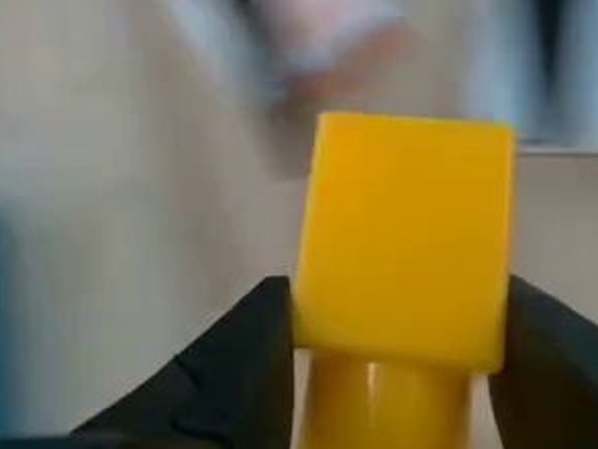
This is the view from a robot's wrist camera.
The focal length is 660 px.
| camera range gap the point at x=5, y=231 over the point at x=396, y=92 | 4.5 cm |
| camera-to-point at x=121, y=317 distance | 25.8 cm |
| distance from camera to the point at x=303, y=256 | 9.9 cm |
| Euclidean distance the point at x=317, y=378 to the point at x=303, y=256 | 1.8 cm |
| the point at x=435, y=413 range from camera | 9.5 cm |
| measured depth of the point at x=188, y=160 | 28.4 cm |
